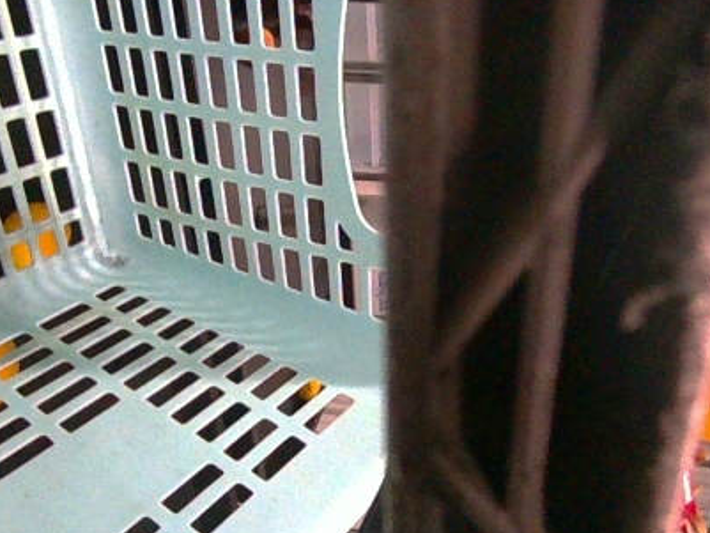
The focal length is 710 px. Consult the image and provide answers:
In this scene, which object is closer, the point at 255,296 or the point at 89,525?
the point at 89,525

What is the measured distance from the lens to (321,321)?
0.314m

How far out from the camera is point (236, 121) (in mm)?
295

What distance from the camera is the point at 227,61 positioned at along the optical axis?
284 mm

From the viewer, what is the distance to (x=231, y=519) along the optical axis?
23.8cm

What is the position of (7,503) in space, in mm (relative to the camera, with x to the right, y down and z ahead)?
(-118, 81, 248)

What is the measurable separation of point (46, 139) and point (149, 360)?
12.0 centimetres

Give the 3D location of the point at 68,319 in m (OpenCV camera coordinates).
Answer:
(-0.134, 0.025, 0.340)

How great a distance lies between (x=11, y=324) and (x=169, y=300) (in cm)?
6.9

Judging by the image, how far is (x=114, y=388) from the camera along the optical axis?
29.3 cm

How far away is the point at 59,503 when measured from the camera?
0.812ft

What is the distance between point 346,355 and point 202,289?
0.274 feet

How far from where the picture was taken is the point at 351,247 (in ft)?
0.957

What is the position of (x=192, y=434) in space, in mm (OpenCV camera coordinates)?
(-61, 64, 272)

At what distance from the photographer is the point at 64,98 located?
334 mm

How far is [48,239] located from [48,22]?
0.333ft

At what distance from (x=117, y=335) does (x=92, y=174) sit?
0.276 ft

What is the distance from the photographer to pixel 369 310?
1.007 ft

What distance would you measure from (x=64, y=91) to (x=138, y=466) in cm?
17.7
